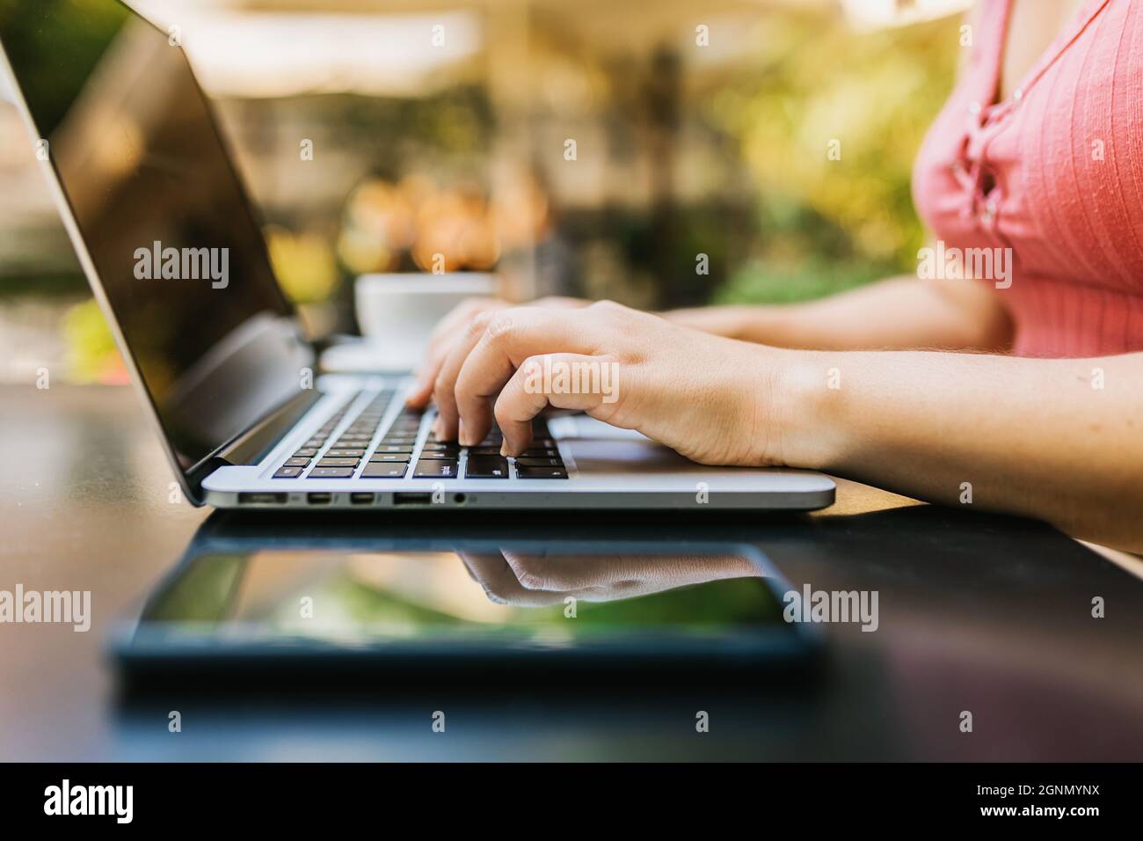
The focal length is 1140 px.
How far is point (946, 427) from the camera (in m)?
0.379
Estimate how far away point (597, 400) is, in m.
0.389
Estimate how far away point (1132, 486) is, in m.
0.369
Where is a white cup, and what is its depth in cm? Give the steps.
Pixel: (411, 310)
Endpoints: (361, 333), (494, 274)
Apparent span = sqrt((494 - 361)^2 + (333 - 274)^2) = 145 px
Actual span: about 9.0 cm
Depth = focal length * actual span / apparent span = 1140 * 9.0 / 145 = 70.8 cm
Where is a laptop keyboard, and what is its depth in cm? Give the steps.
Pixel: (408, 453)
Endpoints: (287, 457), (561, 460)
Apparent span = sqrt((561 - 287)^2 + (460 - 457)^2) = 274 px
Actual span: about 9.8 cm
Depth = focal length * actual span / apparent span = 1140 * 9.8 / 274 = 40.8 cm
